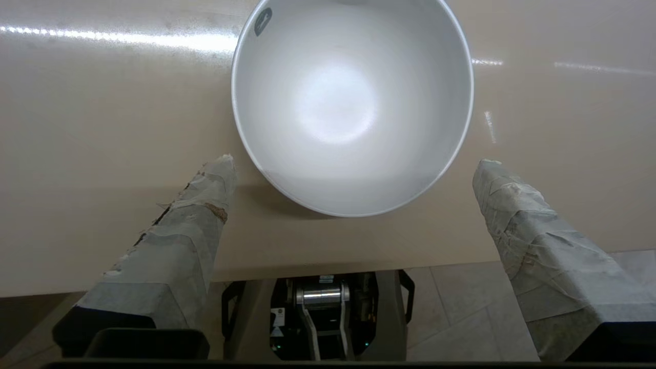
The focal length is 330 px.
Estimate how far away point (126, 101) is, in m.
0.188
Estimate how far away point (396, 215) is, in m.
0.243
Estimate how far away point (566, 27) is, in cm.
24.3
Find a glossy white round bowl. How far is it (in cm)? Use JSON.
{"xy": [354, 75], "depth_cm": 20.1}
